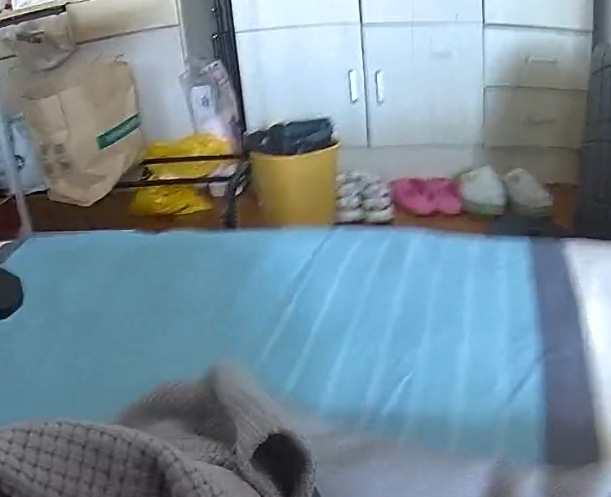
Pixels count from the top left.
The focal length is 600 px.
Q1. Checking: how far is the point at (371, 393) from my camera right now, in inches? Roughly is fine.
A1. about 12 in

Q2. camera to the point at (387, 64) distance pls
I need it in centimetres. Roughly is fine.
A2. about 168 cm

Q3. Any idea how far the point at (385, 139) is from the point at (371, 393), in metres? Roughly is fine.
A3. about 1.53 m

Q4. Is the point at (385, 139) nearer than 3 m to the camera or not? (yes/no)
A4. yes

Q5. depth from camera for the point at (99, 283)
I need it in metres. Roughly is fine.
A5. about 0.45 m

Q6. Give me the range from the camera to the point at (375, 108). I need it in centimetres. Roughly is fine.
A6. about 173 cm

